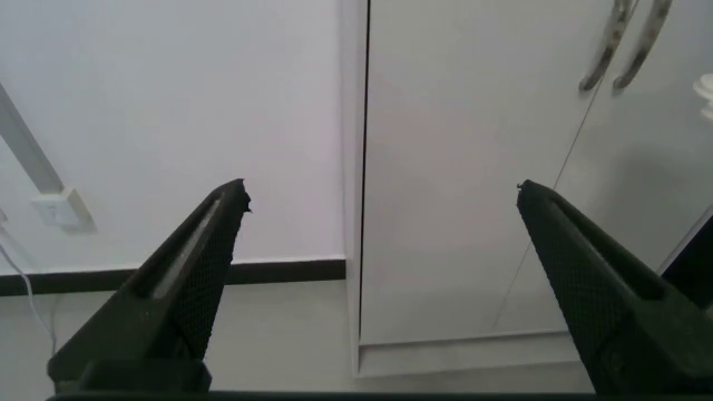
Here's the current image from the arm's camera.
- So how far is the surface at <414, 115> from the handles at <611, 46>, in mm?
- Approximately 178 mm.
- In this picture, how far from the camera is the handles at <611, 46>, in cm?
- It's roughly 31.3 cm from the lens.
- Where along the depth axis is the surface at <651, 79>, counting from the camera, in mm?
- It's roughly 337 mm from the lens.
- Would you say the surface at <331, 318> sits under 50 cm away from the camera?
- No.
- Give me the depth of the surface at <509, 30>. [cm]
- Depth: 29.7 cm.
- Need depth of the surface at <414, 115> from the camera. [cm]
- Approximately 33.2 cm.
